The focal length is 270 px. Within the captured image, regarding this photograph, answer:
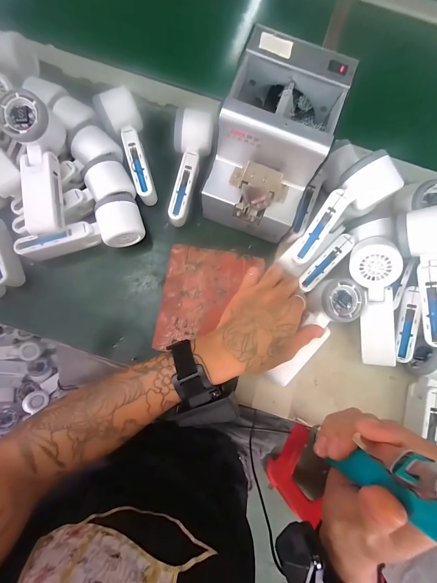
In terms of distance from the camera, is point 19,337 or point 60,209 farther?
point 19,337

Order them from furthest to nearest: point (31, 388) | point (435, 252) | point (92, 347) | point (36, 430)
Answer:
point (31, 388), point (92, 347), point (435, 252), point (36, 430)

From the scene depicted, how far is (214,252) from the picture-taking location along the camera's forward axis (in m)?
0.362

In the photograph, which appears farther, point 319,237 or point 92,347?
point 92,347

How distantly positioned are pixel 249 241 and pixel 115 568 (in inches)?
14.77

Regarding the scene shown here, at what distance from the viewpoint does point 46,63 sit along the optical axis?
40.5 cm

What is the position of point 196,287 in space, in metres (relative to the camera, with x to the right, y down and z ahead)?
(-0.030, -0.005, 0.353)

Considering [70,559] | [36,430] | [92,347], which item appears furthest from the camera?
[92,347]

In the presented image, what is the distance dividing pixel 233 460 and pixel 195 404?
246 mm

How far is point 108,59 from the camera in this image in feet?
3.762

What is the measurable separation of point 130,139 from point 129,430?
0.371m

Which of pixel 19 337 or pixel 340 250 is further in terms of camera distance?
pixel 19 337

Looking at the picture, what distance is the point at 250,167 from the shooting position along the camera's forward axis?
1.021ft

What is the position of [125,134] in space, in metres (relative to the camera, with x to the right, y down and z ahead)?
(-0.129, -0.219, 0.372)

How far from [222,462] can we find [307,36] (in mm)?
1155

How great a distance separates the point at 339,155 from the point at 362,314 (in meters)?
0.222

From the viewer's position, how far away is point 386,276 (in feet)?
1.064

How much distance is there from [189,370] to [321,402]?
0.211m

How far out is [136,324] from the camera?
0.379 m

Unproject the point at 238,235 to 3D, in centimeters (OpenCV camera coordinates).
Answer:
(3.1, -8.5, 40.4)

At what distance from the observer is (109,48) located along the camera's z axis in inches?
44.15

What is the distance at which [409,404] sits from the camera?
1.197 feet

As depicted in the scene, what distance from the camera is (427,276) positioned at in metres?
0.318
